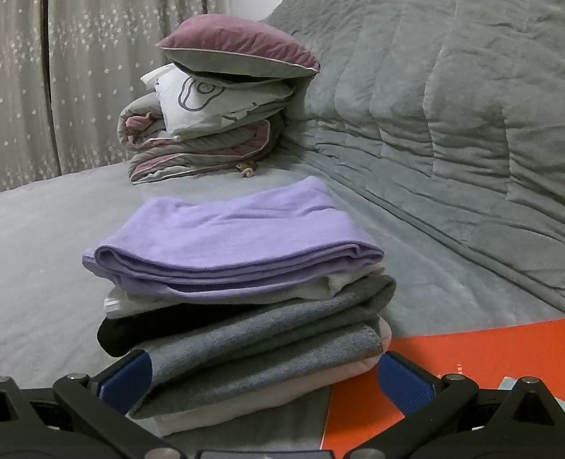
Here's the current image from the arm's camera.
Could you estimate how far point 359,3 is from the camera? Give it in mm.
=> 678 mm
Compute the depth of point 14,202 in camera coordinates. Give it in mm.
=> 1022 mm
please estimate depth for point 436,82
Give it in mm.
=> 424 mm
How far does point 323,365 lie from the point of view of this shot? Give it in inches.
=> 7.8 in
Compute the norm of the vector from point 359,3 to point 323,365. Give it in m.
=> 0.793 m
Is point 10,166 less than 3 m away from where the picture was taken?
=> yes
